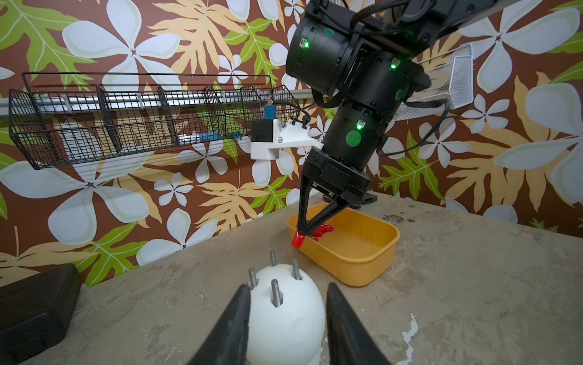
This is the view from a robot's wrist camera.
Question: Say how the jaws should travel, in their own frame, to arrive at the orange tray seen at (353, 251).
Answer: right: 14.8 cm / down: 26.6 cm / forward: 29.0 cm

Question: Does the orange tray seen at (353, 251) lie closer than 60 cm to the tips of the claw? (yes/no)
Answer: yes

